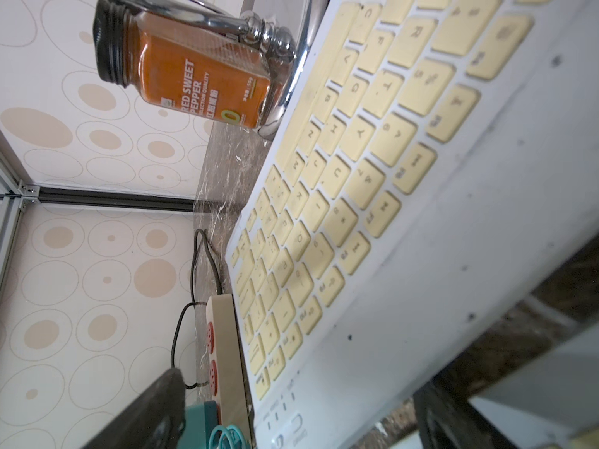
left or right for the spice jars at (x=189, y=75) left
Q: how far are the fingertips from the power strip at (x=226, y=341) in m? No need to be exact. Number only. 0.26
Where is the spice jars at (x=189, y=75) vertically relative to where my hand is pointing, in the wrist camera image in m? No need to be exact. up 0.10
How far forward is the spice jars at (x=189, y=75), measured from the fingertips along where the gripper points in m? No need to be exact. Number only. 0.13
